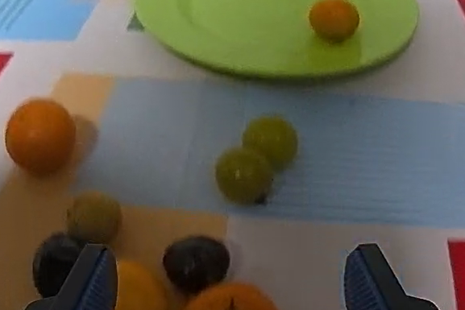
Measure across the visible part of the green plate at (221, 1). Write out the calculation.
Actual size ≈ 21.6 cm
Edge pixels: (134, 5), (417, 5)
Size in pixels = 417 - 134 = 283 px
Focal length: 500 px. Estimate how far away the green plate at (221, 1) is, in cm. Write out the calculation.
Depth = focal length · actual size / size in pixels = 500 · 21.6 / 283 = 38.2 cm
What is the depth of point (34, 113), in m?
0.249
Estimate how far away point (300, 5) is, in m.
0.386
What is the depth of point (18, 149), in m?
0.246
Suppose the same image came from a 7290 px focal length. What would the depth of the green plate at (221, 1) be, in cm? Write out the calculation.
Depth = focal length · actual size / size in pixels = 7290 · 21.6 / 283 = 556.4 cm
